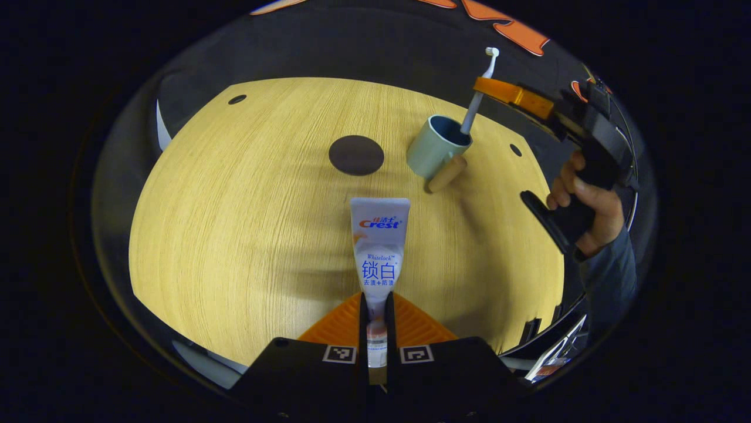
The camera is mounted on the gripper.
At what distance from the camera does the wooden desktop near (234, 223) appear? Use centimetres.
Answer: 26.5 cm
need width of the dark round coaster
Use centimetres.
Answer: 11.5 cm
Work out how far the white toothpaste tube is from the camera's viewpoint. Use centimetres.
Answer: 13.2 cm
Tell me how far it is between the white toothpaste tube near (378, 247) and the dark round coaster near (356, 155). Use centimetres.
Answer: 28.4 cm
